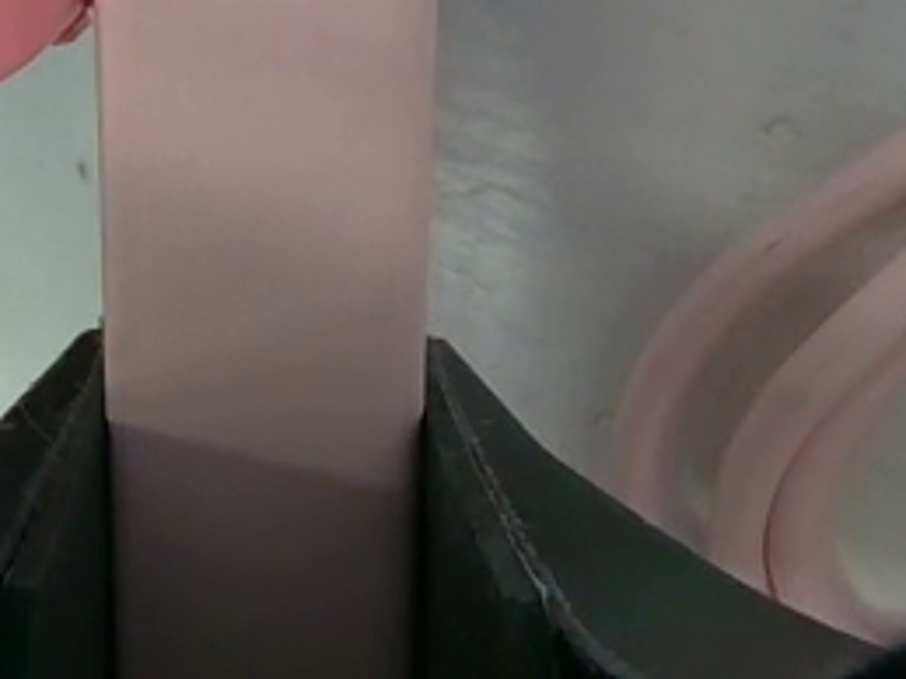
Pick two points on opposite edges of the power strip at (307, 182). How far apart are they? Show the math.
Actual size ≈ 2.6 cm
Edge pixels: (103, 182), (428, 182)
Size in pixels = 428 − 103 = 325 px
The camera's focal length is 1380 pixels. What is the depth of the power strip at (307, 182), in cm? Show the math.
Depth = focal length × actual size ÷ size in pixels = 1380 × 2.6 ÷ 325 = 11.0 cm
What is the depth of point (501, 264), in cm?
19.4
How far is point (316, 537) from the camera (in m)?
0.116
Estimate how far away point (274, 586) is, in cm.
11.6
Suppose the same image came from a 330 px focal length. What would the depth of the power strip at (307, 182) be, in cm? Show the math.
Depth = focal length × actual size ÷ size in pixels = 330 × 2.6 ÷ 325 = 2.6 cm
